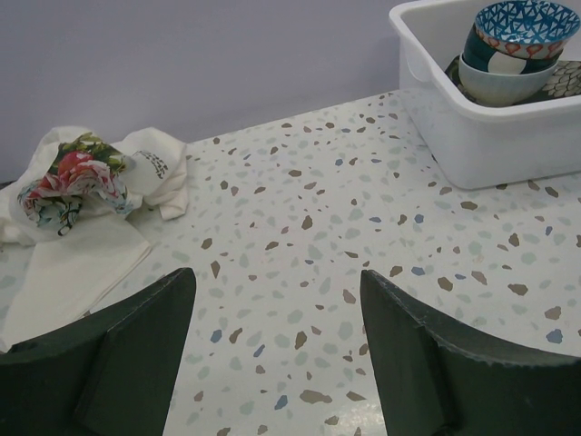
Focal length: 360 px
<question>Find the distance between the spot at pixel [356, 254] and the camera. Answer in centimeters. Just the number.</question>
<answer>44.5</answer>
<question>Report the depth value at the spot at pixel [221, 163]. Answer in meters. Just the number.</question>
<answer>0.591</answer>
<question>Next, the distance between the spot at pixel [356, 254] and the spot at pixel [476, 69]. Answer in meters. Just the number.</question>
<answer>0.295</answer>
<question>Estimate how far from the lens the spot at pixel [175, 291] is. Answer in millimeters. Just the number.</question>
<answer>123</answer>
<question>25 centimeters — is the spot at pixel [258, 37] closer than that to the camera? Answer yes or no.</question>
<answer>No.</answer>
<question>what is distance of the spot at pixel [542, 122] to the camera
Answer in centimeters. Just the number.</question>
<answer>38.0</answer>
